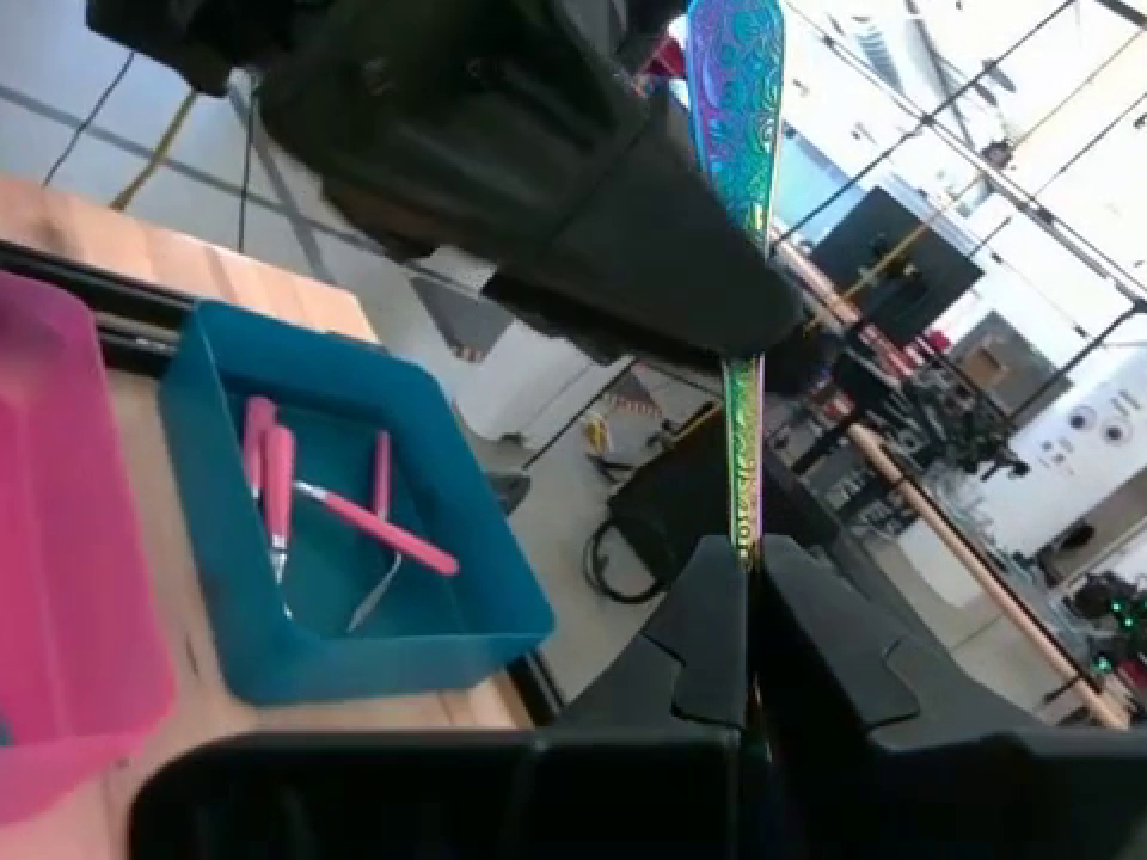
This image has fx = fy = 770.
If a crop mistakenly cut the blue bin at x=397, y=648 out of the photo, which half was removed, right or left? Left
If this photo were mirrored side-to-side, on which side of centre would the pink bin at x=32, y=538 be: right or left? Right
